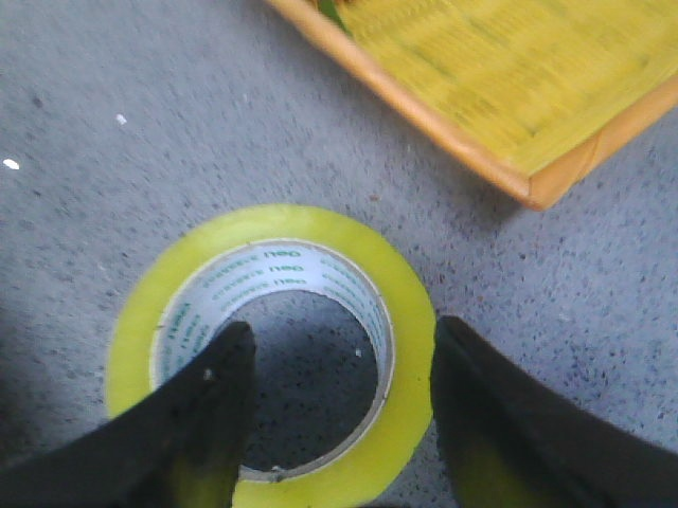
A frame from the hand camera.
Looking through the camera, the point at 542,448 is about 6.3 cm away.
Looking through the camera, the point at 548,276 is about 23.4 cm away.
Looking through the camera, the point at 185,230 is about 24.4 cm away.
